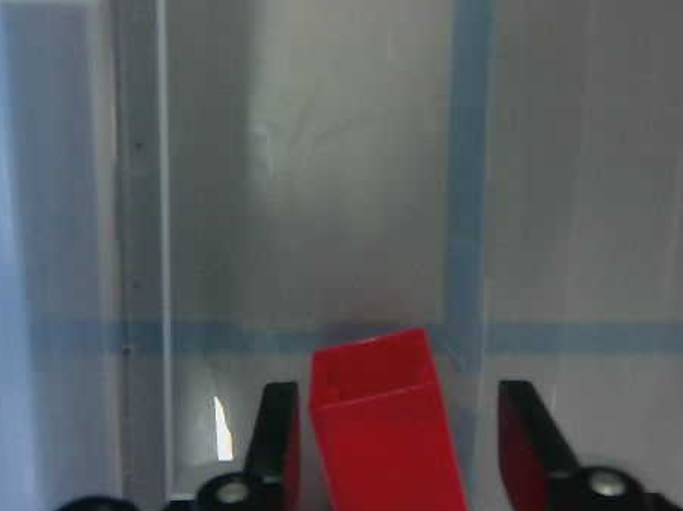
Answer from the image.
How far does the red block lie from the point of view of this shot?
a. 30.6 cm
b. 16.3 cm
Answer: b
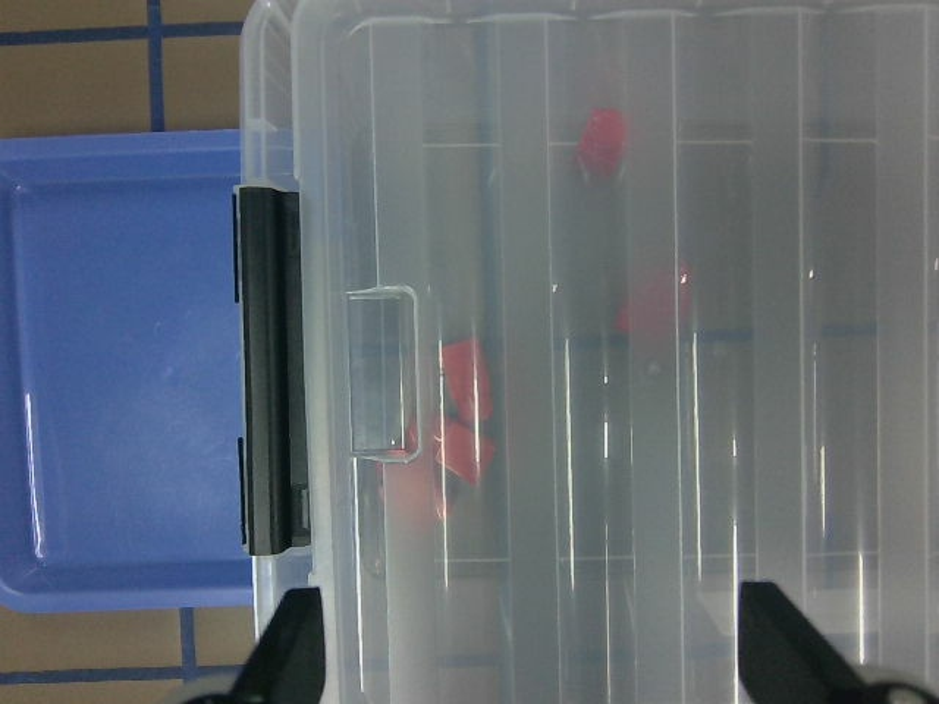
How far does the bar seen at (272, 382) lie from the point of view of this shot?
a. 53.4 cm
b. 19.0 cm
c. 31.8 cm
d. 89.5 cm
Answer: c
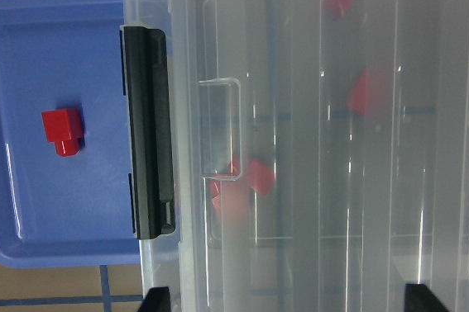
How far does the bar lie from the point of view of this shot?
a. 109.5 cm
b. 205.5 cm
c. 31.1 cm
d. 58.4 cm
Answer: c
